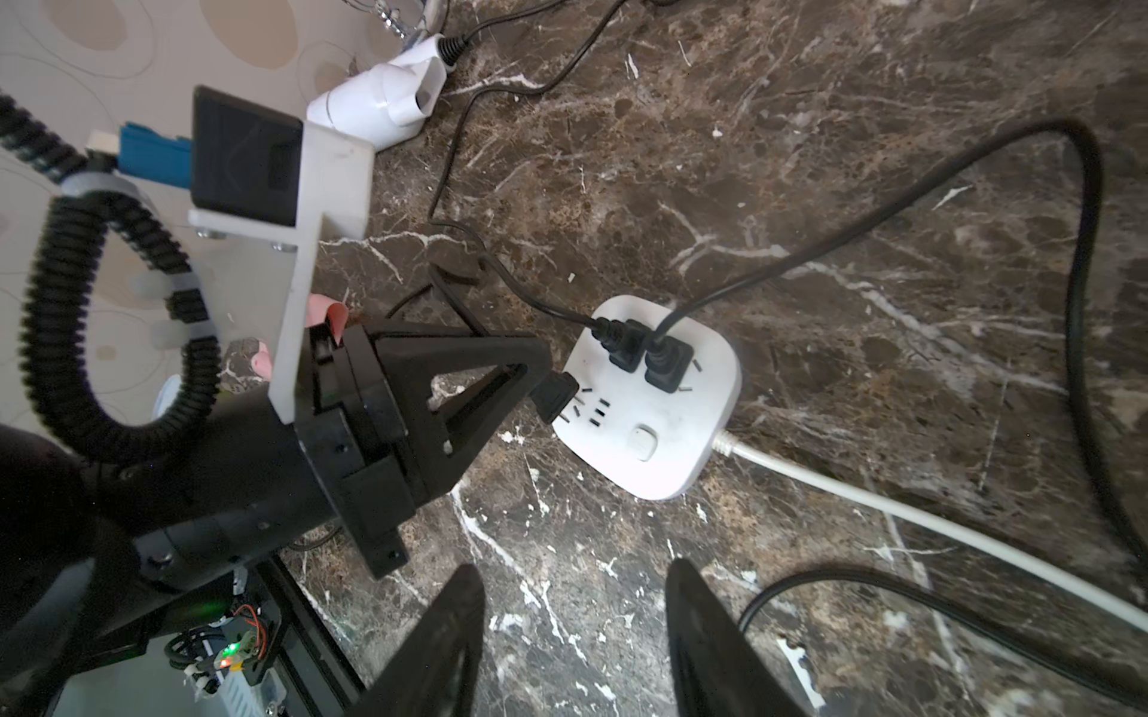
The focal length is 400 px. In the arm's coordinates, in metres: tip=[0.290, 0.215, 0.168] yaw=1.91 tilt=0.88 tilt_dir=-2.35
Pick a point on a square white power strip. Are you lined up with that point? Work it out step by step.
Square white power strip: at (640, 431)
Where the gripper would land if it went straight down: (702, 532)
Offset right in the picture ≈ -0.023 m
Offset up in the picture ≈ 0.050 m
Picture right, in the arm's axes = (cos(yaw), sin(yaw)) = (cos(1.91), sin(1.91)) = (-0.333, 0.943)
Picture up, in the arm's axes = (-sin(yaw), cos(yaw)) = (-0.943, -0.333)
Move = offset right · picture right + offset up · picture up = -0.023 · (-0.333, 0.943) + 0.050 · (-0.943, -0.333) = (-0.039, -0.038) m
New position = tip + move = (0.290, 0.215) + (-0.039, -0.038) = (0.251, 0.177) m
Length of the move = √((-0.039)² + (-0.038)²) = 0.054 m
Lined up (within 0.02 m)? 0.054 ≥ 0.02, so no
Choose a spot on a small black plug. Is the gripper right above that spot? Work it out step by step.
Small black plug: at (552, 394)
Where the gripper would land if it went straight down: (702, 532)
Offset right in the picture ≈ -0.058 m
Offset up in the picture ≈ 0.066 m
Picture right, in the arm's axes = (cos(yaw), sin(yaw)) = (cos(1.91), sin(1.91)) = (-0.333, 0.943)
Picture up, in the arm's axes = (-sin(yaw), cos(yaw)) = (-0.943, -0.333)
Move = offset right · picture right + offset up · picture up = -0.058 · (-0.333, 0.943) + 0.066 · (-0.943, -0.333) = (-0.043, -0.077) m
New position = tip + move = (0.290, 0.215) + (-0.043, -0.077) = (0.247, 0.138) m
Length of the move = √((-0.043)² + (-0.077)²) = 0.088 m
Lined up (within 0.02 m)? 0.088 ≥ 0.02, so no
